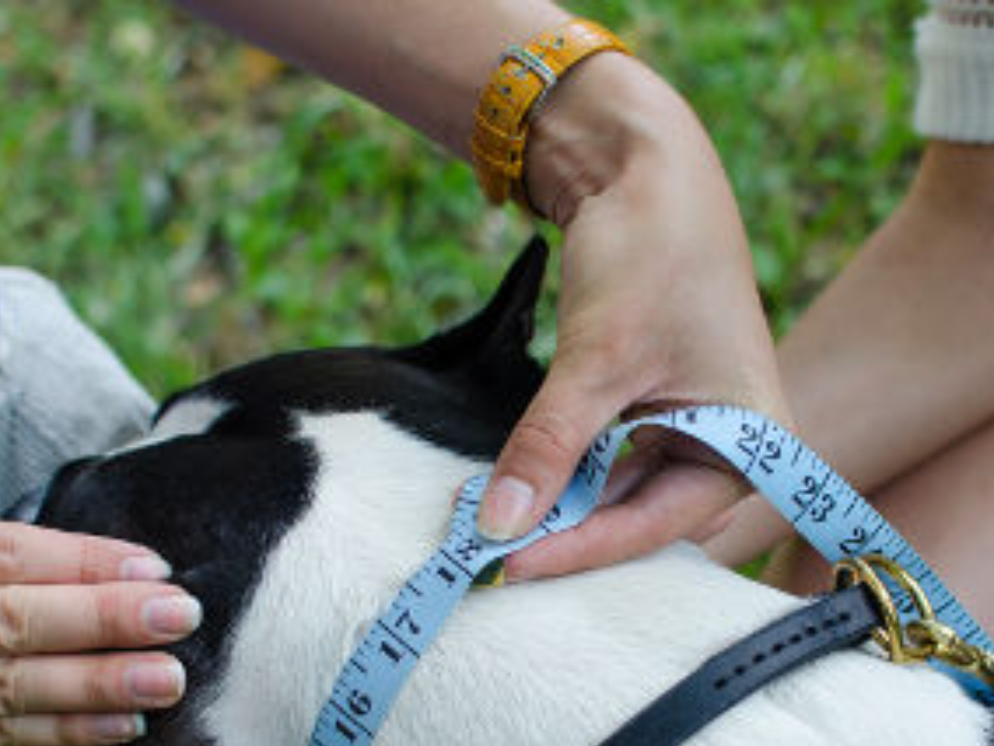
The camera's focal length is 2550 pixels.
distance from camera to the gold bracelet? 84.1 cm
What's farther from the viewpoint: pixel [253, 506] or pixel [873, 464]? Pixel [873, 464]
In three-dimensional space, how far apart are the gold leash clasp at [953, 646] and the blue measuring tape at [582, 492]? 11.7 cm
